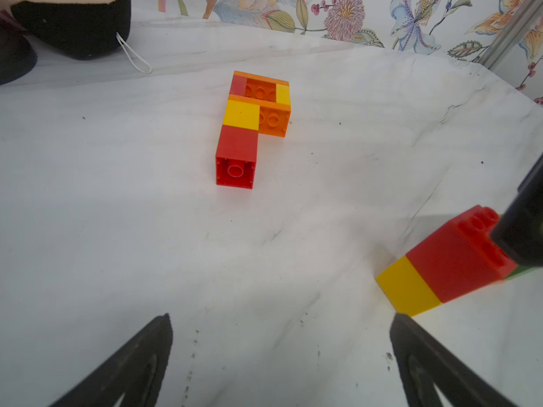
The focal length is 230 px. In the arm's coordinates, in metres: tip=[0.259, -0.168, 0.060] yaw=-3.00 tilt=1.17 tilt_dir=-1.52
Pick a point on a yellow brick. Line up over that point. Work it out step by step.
Yellow brick: pixel (405, 287)
Where the gripper would land: (263, 351)
Gap right in the picture ≈ 0.090 m
Gap up in the picture ≈ 0.033 m
Picture right, in the arm's axes = (cos(yaw), sin(yaw)) = (cos(-3.00), sin(-3.00)) = (-0.990, -0.141)
Picture up, in the arm's axes = (-sin(yaw), cos(yaw)) = (0.141, -0.990)
Move = gap right × picture right + gap up × picture up = 0.090 × (-0.990, -0.141) + 0.033 × (0.141, -0.990) = (-0.084, -0.045) m
New position = tip + move = (0.259, -0.168) + (-0.084, -0.045) = (0.175, -0.213) m
Distance to move = √((-0.084)² + (-0.045)²) = 0.095 m
Already lined up (within 0.02 m)? 0.095 ≥ 0.02, so no
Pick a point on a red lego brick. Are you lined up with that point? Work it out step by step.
Red lego brick: pixel (459, 261)
Where the gripper would land: (263, 351)
Gap right in the picture ≈ 0.091 m
Gap up in the picture ≈ 0.030 m
Picture right, in the arm's axes = (cos(yaw), sin(yaw)) = (cos(-3.00), sin(-3.00)) = (-0.990, -0.141)
Picture up, in the arm's axes = (-sin(yaw), cos(yaw)) = (0.141, -0.990)
Move = gap right × picture right + gap up × picture up = 0.091 × (-0.990, -0.141) + 0.030 × (0.141, -0.990) = (-0.086, -0.043) m
New position = tip + move = (0.259, -0.168) + (-0.086, -0.043) = (0.173, -0.211) m
Distance to move = √((-0.086)² + (-0.043)²) = 0.096 m
Lined up (within 0.02 m)? 0.096 ≥ 0.02, so no
